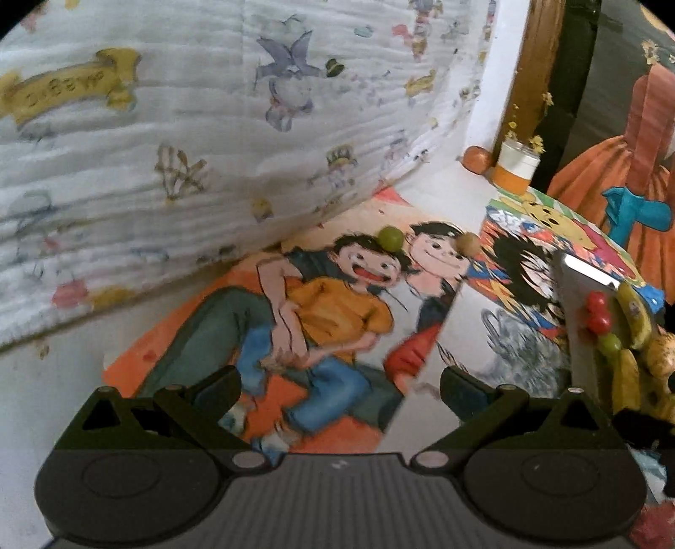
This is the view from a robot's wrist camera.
what is distance of the point at (82, 319) to the camera
Give it in millimeters. Roughly is fine. 142
What's the distance to the point at (373, 432) from the camera position, in millimeters? Roughly is fine. 160
What is the distance between the camera and the point at (282, 106), in millimeters? Roughly is fine. 162
What depth does the camera see the point at (467, 429) at, in millimeters? Roughly is fine. 70
